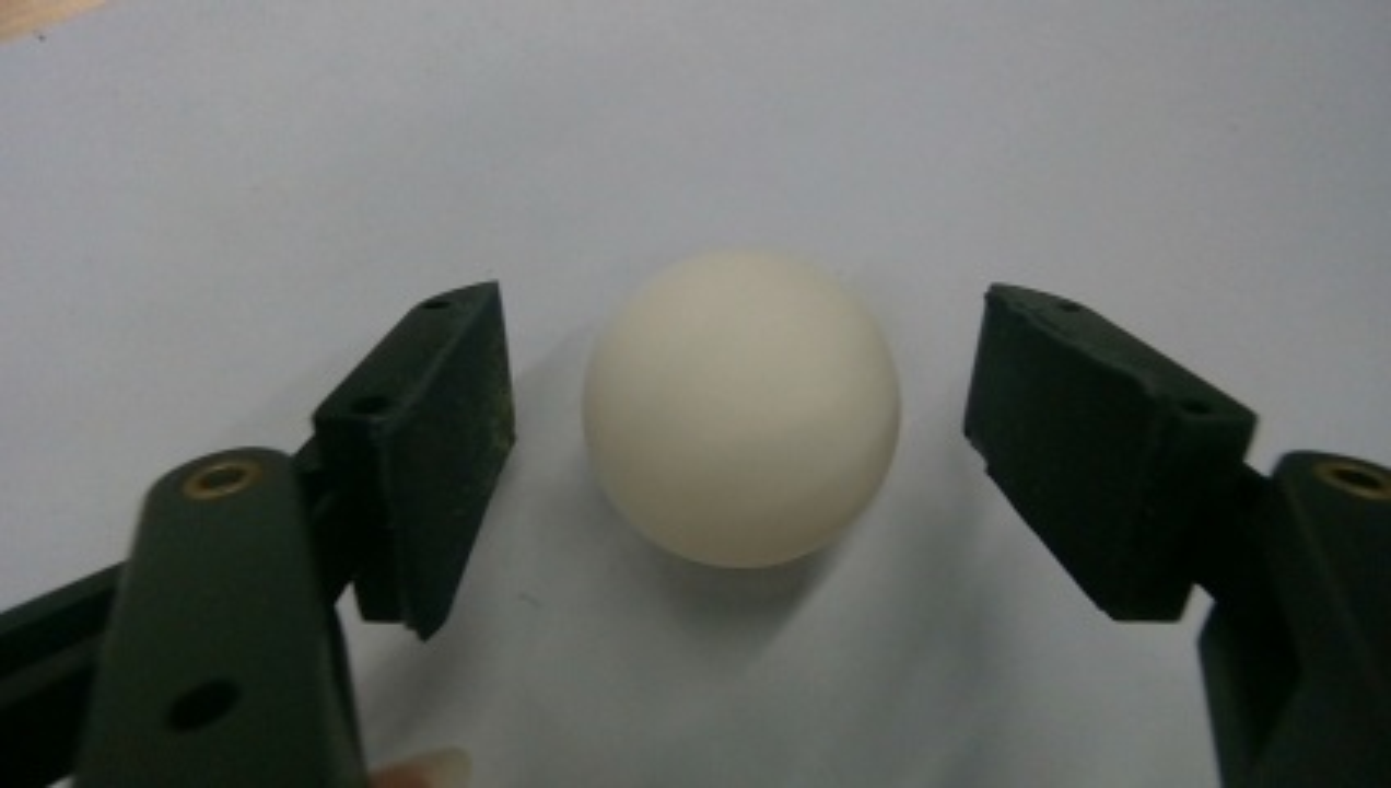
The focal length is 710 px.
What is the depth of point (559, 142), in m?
0.132
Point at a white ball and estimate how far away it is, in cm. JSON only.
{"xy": [743, 405], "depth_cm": 7.6}
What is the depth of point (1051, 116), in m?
0.150
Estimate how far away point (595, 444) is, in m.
0.085
